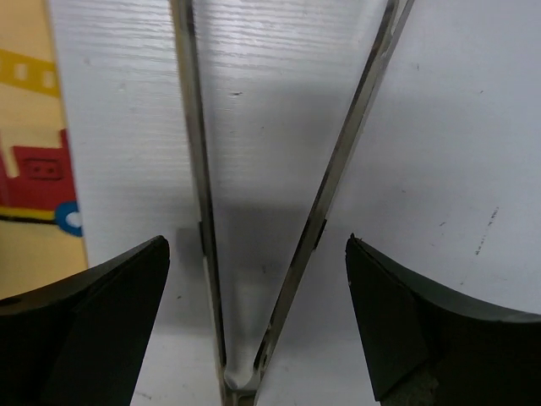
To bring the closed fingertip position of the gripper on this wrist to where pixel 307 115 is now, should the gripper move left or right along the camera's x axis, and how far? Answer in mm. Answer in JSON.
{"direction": "right", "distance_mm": 22}

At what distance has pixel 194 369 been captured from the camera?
0.189m

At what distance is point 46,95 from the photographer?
135mm

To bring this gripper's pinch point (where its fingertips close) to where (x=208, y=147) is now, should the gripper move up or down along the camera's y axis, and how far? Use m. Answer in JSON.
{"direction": "up", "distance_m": 0.043}

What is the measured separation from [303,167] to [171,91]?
0.211ft

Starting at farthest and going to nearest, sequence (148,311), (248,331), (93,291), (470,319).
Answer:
1. (248,331)
2. (148,311)
3. (93,291)
4. (470,319)

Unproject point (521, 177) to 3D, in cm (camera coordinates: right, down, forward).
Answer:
(11.6, -1.4, 15.1)

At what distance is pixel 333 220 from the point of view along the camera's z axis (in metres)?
0.157

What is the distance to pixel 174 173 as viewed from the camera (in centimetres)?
14.8

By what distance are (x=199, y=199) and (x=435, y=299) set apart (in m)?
0.106

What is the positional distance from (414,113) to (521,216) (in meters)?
0.077

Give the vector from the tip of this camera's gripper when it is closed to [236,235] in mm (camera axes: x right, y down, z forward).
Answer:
(-10, -3, 10)

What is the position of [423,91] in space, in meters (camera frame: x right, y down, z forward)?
(0.064, -0.048, 0.137)

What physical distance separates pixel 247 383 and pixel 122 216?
0.120m

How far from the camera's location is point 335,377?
19.4cm

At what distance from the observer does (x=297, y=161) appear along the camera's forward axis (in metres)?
0.147

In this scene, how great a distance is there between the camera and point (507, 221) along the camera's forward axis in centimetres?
15.9

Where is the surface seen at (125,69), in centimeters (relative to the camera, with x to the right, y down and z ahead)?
(-5.9, -5.6, 13.3)

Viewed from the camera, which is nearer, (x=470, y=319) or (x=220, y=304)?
(x=470, y=319)

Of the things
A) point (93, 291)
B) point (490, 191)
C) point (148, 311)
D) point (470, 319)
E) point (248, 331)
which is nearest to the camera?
point (470, 319)

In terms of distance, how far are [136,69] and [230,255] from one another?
0.091 metres

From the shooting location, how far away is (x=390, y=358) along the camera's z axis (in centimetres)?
9.6

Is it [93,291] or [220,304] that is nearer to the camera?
[93,291]

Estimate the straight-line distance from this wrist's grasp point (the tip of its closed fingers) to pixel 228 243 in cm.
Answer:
1.8

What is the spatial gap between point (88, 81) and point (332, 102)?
101 mm

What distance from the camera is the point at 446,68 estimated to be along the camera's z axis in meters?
0.134

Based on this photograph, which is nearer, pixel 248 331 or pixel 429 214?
pixel 429 214
